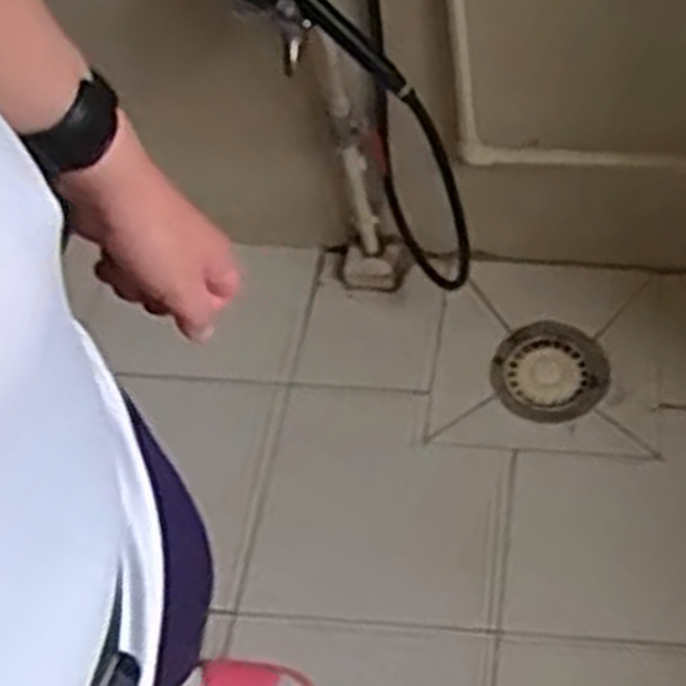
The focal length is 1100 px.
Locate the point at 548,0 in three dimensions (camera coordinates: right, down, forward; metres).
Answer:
(0.220, -0.368, 1.132)

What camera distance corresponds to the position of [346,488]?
4.512ft

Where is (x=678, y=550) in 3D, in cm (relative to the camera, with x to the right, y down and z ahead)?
(39.2, 24.2, 127.2)

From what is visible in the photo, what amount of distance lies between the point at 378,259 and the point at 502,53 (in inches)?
16.16

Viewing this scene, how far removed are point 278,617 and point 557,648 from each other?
0.308m

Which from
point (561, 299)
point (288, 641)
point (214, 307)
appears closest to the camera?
point (214, 307)

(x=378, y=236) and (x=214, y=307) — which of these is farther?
(x=378, y=236)

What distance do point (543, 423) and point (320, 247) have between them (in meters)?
0.421

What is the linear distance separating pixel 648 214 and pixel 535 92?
23.7 centimetres

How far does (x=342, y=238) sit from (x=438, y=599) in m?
0.543

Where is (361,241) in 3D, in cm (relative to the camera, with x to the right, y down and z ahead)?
(2.8, -14.0, 151.7)

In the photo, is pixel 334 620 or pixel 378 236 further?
pixel 378 236

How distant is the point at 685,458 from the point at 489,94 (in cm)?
51.4

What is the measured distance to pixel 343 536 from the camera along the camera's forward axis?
133.2cm

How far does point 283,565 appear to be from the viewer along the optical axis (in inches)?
51.75

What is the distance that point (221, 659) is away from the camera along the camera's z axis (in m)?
1.257

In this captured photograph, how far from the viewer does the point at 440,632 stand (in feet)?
4.091

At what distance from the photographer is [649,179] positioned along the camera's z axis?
1.294m

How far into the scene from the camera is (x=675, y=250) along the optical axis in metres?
1.387

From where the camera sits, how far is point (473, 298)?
1500 millimetres

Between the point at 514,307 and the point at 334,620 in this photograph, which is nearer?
the point at 334,620

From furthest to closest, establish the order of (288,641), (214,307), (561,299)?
(561,299), (288,641), (214,307)

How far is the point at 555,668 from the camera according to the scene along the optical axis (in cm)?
121.2
